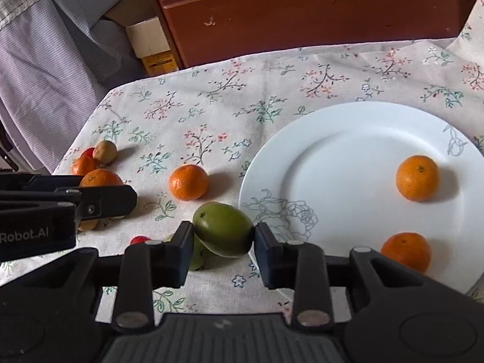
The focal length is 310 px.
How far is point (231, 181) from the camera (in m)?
0.268
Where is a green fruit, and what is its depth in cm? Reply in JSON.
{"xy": [221, 229], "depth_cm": 13.7}
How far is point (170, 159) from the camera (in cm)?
31.5
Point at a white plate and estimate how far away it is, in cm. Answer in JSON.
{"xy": [330, 143], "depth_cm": 25.9}
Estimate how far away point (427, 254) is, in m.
0.144
